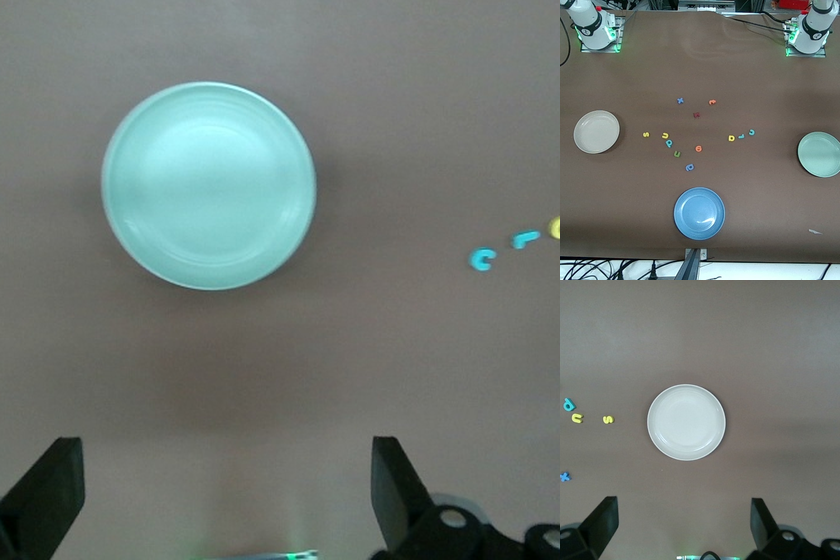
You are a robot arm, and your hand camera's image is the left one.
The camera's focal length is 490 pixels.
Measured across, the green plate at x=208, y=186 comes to 19.9cm.
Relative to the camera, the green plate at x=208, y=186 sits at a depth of 47.6cm.
